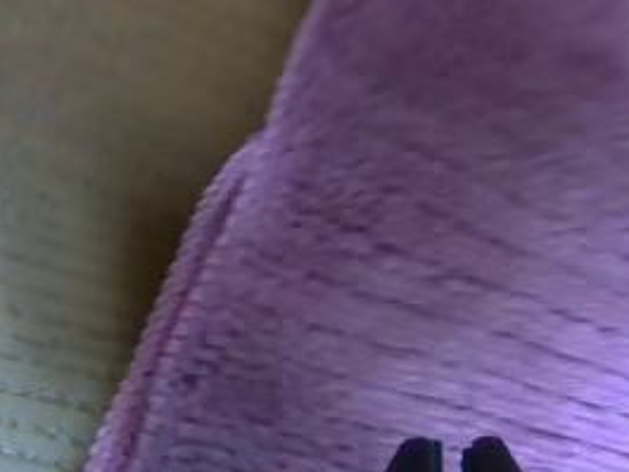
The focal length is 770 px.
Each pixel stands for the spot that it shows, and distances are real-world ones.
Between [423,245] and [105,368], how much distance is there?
2.18 inches

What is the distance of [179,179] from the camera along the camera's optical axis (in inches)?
5.15

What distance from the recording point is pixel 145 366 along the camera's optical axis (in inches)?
5.04

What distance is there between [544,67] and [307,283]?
0.187 feet

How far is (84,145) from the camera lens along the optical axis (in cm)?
12.6

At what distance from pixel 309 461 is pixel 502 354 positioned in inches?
1.54

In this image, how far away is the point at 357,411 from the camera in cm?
13.0

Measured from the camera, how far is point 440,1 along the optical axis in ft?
0.42

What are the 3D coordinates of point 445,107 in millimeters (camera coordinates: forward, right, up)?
(132, 23, 22)

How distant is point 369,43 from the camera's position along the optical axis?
5.01 inches

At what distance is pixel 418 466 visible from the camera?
8.4 centimetres

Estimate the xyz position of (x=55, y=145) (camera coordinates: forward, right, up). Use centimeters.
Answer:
(12.6, -3.9, 1.4)

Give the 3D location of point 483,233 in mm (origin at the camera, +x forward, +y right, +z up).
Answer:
(136, 31, 0)

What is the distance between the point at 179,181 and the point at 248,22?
0.03 meters

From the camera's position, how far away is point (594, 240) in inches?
5.64

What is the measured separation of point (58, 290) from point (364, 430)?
0.176ft

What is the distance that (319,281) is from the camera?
0.13m

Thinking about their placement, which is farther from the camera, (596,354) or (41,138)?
(596,354)
